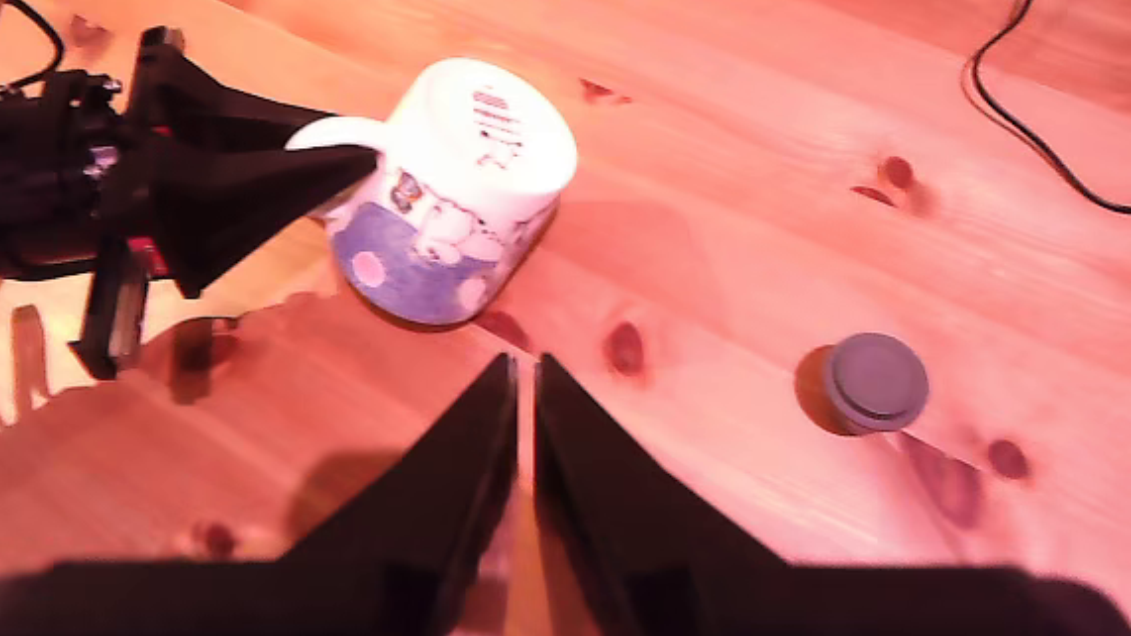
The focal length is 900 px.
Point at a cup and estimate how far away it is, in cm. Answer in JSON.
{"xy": [478, 153], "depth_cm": 33.3}
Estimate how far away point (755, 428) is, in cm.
36.5
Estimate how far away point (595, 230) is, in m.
0.417
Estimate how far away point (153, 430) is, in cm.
39.6
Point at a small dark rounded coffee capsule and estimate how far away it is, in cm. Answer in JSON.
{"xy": [874, 375], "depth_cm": 33.1}
